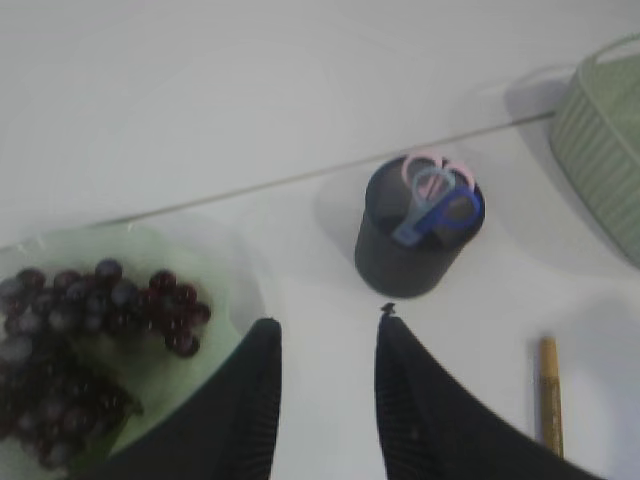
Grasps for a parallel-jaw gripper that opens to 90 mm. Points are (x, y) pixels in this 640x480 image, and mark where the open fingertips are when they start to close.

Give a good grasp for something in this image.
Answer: [[525, 386], [569, 394]]

